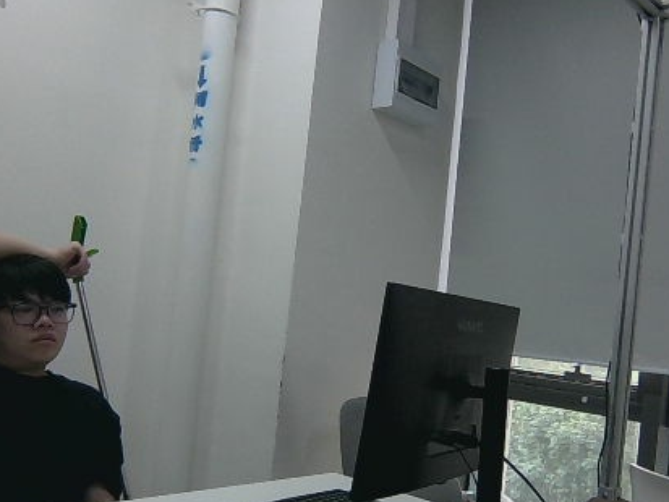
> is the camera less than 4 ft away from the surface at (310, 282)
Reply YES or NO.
NO.
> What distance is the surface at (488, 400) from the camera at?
4.0 ft.
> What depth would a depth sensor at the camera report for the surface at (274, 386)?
8.0 ft.
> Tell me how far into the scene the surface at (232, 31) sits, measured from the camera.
8.9 ft.
